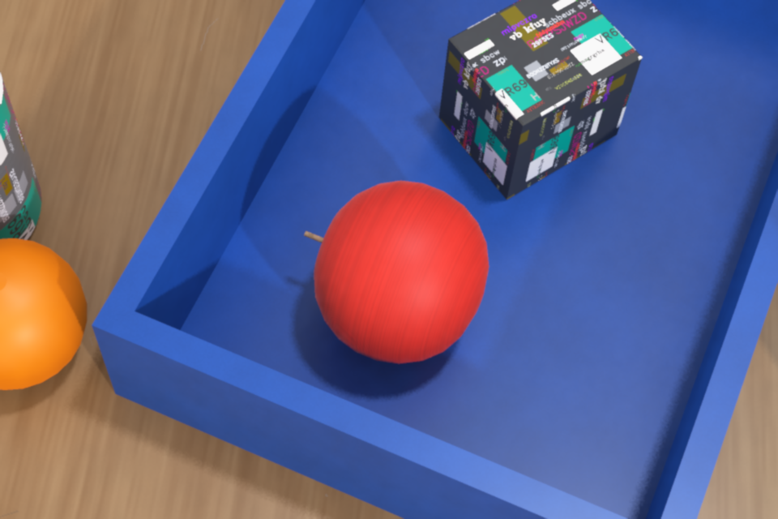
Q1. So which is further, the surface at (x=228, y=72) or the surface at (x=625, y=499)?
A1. The surface at (x=228, y=72)

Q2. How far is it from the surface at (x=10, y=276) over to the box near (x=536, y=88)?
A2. ~0.254 metres

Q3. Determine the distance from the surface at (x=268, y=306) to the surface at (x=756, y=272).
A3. ~0.228 metres

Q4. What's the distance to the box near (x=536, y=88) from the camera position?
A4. ~0.665 metres

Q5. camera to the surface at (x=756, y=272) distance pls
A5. ~0.621 metres

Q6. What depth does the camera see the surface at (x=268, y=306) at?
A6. ~0.684 metres

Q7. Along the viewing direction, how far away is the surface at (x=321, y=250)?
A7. ~0.634 metres

